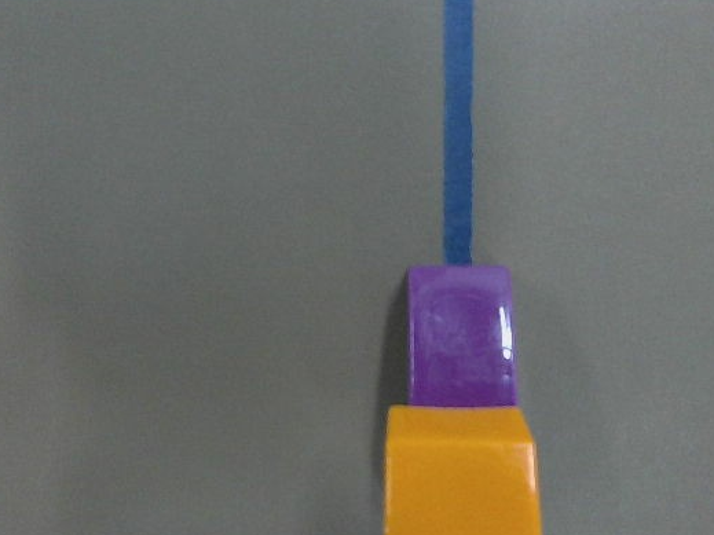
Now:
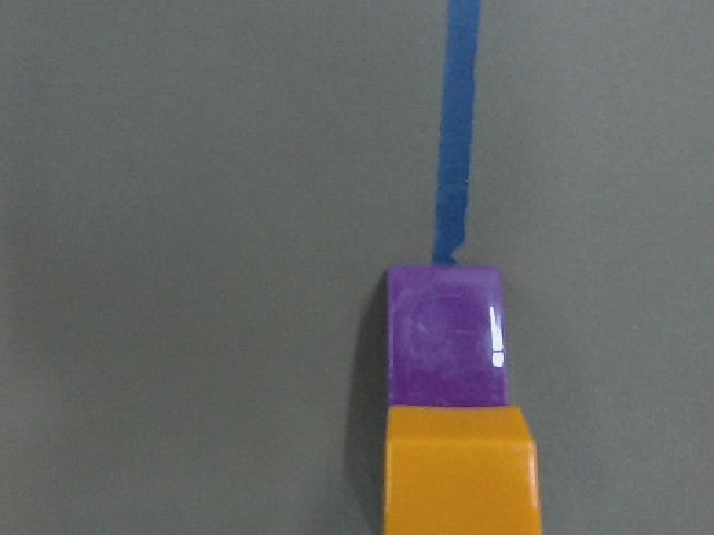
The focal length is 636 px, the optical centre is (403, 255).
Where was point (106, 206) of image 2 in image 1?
[148, 255]
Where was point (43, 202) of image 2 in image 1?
[91, 255]
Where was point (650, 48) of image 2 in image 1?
[630, 83]
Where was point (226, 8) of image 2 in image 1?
[245, 72]
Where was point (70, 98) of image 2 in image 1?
[111, 160]
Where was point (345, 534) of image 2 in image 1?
out of view
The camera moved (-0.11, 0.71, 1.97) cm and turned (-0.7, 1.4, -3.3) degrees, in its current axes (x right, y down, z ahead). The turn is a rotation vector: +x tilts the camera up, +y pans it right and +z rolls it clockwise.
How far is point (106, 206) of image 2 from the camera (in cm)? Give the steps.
Match in image 1: (148, 255)
Lens distortion: small
With the camera's turn undone = (148, 255) rotated by (0.7, -1.4, 3.3) degrees = (130, 232)
Disparity in y = 232 - 206 = 26 px
Pixels from centre = 232 - 255 = -23 px
Depth = (focal length * move down - pixels from centre * move ahead) / disparity = (636 * 0.71 - (-23) * 1.97) / 26 = (451.56 - (-45.31)) / 26 = 496.87 / 26 = 19.1 cm
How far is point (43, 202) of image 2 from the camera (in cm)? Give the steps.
Match in image 1: (91, 255)
Lens distortion: small
With the camera's turn undone = (91, 255) rotated by (0.7, -1.4, 3.3) degrees = (72, 229)
Disparity in x = 72 - 43 = 29 px
Pixels from centre = 72 - 403 = -331 px
Depth = (focal length * move right - pixels from centre * move ahead) / disparity = (636 * (-0.11) - (-331) * 1.97) / 29 = (-69.96 - (-652.07)) / 29 = 582.11 / 29 = 20.1 cm
